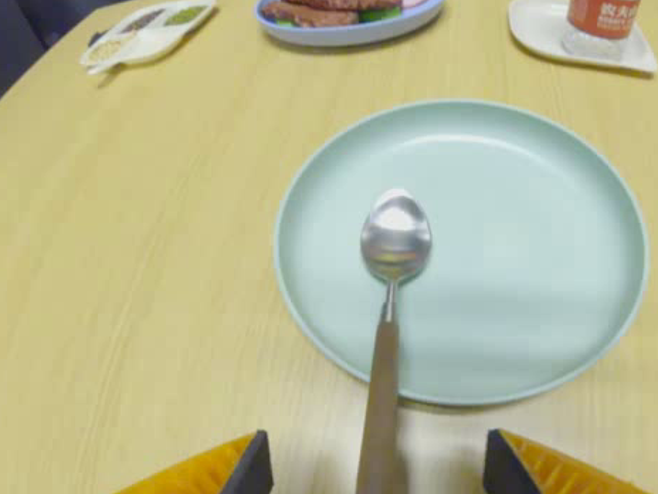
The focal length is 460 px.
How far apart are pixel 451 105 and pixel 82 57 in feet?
1.531

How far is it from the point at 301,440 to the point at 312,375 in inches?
1.57

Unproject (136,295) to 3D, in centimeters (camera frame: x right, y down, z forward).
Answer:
(-12.5, 3.6, 27.5)

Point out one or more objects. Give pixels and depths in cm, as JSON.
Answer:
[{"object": "spoon", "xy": [387, 318], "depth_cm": 21.4}, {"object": "plate", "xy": [542, 192], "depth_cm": 25.8}]

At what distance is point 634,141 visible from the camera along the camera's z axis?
275 millimetres

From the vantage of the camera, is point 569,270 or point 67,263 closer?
point 569,270

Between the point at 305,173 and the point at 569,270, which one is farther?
the point at 305,173

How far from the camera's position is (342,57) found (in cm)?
38.6

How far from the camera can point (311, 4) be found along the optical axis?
40.4 centimetres

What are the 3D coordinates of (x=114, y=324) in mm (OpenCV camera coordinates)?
(-139, 56, 265)

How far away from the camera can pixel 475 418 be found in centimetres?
19.8

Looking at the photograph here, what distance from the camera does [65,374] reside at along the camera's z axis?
0.249 meters

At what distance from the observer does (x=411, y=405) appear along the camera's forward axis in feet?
0.685

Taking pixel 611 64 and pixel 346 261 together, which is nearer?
pixel 346 261

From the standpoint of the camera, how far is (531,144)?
27.0 centimetres

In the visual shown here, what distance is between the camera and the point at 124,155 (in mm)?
362

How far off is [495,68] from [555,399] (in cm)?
30.5

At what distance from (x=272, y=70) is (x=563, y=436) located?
0.397 meters
